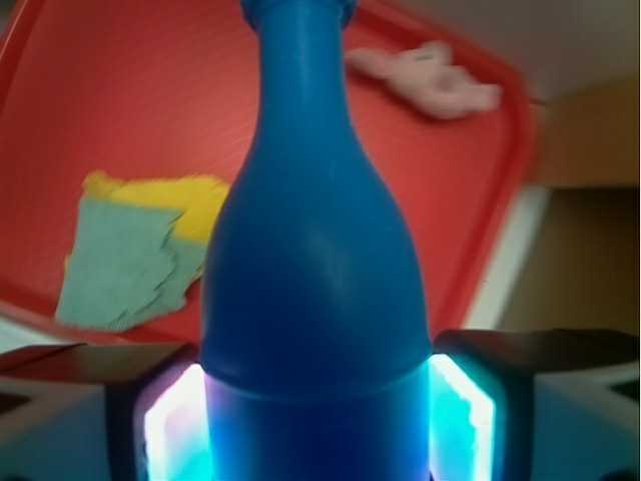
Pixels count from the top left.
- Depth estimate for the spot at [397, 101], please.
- About 0.245 m.
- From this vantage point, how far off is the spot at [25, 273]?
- About 0.234 m.
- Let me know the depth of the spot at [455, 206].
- About 0.264 m.
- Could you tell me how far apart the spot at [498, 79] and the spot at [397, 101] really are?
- About 0.083 m.
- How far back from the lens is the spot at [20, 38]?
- About 0.206 m.
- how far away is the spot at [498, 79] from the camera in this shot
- About 0.243 m.
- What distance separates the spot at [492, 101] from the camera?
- About 0.247 m.
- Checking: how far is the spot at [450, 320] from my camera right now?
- About 0.273 m.
